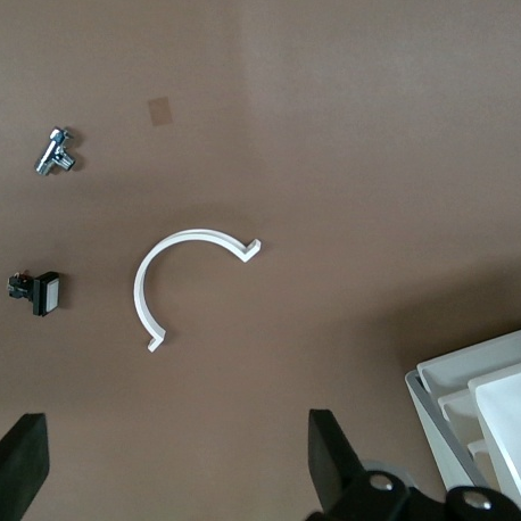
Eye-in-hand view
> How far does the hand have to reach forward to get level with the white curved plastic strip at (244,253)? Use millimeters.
About 372 mm, forward only.
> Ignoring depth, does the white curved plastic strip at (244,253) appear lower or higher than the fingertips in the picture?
In the picture, the white curved plastic strip at (244,253) appears higher than the fingertips.
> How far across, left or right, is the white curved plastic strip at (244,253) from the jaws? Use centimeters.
5.3 cm right or so.
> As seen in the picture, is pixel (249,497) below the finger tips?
Yes.
